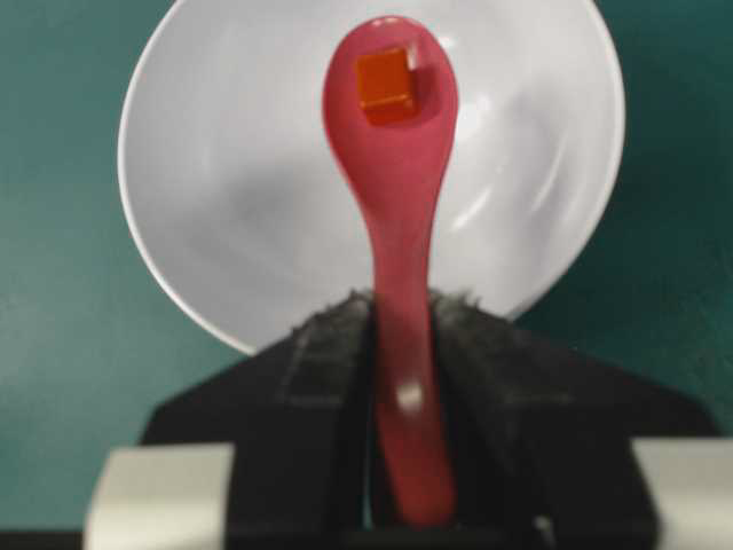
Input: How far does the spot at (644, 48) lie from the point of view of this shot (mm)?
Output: Approximately 263 mm.
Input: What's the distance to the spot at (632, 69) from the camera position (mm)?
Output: Approximately 262 mm.
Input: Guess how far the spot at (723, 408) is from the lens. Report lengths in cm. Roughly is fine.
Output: Approximately 23 cm.
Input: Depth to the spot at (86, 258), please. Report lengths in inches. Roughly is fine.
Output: Approximately 11 in.
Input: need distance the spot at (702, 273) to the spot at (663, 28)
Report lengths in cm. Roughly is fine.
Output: Approximately 9 cm.
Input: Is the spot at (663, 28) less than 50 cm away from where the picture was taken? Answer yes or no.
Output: Yes.
